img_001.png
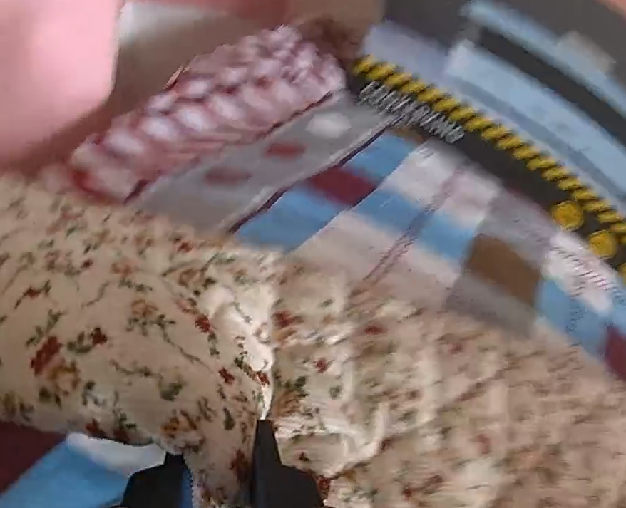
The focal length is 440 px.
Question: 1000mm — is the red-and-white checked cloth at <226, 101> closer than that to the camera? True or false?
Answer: True.

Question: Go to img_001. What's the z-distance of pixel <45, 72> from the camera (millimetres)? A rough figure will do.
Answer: 336

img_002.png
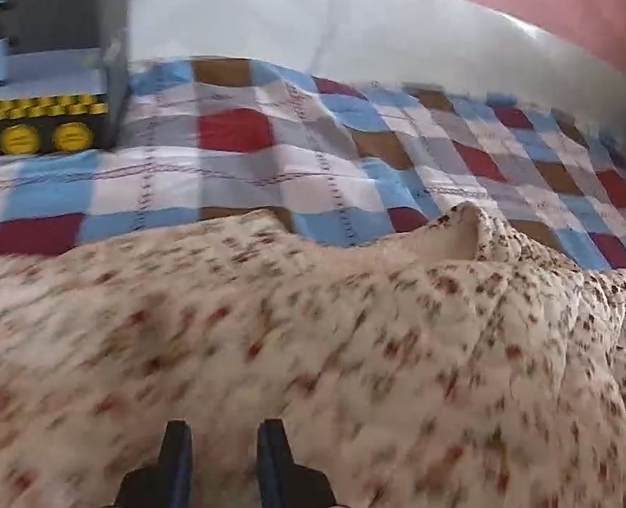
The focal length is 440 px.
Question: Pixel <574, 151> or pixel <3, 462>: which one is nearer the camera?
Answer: pixel <3, 462>

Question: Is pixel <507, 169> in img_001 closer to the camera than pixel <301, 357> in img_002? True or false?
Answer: False.

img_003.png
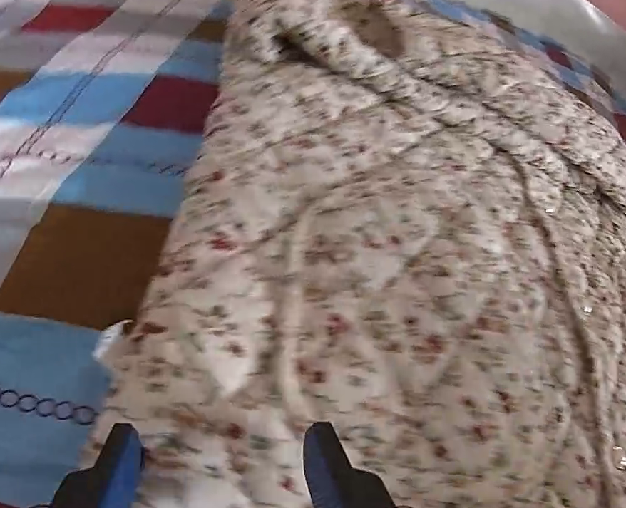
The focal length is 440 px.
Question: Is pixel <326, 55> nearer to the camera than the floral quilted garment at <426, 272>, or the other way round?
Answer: floral quilted garment at <426, 272>

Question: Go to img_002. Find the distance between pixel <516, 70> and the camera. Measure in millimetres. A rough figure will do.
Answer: 645

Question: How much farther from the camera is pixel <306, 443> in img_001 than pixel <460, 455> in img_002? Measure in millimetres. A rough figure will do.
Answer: 31

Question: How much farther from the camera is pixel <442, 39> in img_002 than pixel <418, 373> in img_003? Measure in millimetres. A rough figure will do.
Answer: 419

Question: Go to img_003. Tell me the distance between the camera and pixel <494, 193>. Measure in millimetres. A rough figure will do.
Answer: 298

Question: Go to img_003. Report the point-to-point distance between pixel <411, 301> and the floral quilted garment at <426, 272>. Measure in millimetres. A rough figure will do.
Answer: 24

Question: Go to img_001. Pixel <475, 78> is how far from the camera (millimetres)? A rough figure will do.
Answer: 408

